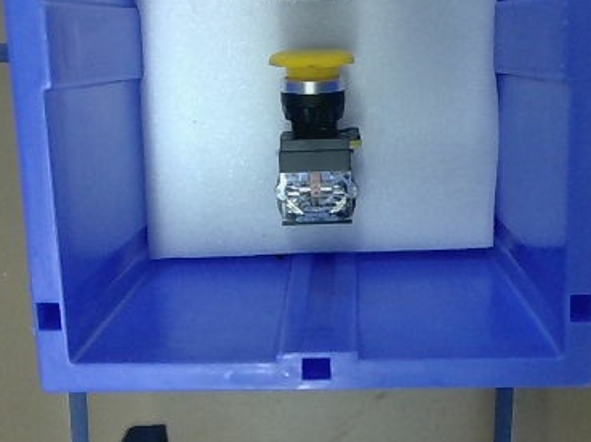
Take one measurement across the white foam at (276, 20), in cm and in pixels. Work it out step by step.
True size ≈ 16.5 cm
Opposite edges: (143, 20), (492, 20)
Apparent size = 492 - 143 = 349 px
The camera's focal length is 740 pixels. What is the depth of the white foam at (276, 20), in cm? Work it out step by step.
Distance = focal length × true size / apparent size = 740 × 16.5 / 349 = 35.0 cm
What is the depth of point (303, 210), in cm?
33.7
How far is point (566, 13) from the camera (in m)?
0.25
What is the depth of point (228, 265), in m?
0.37
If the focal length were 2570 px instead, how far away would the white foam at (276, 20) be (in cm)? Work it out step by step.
Distance = focal length × true size / apparent size = 2570 × 16.5 / 349 = 121.5 cm
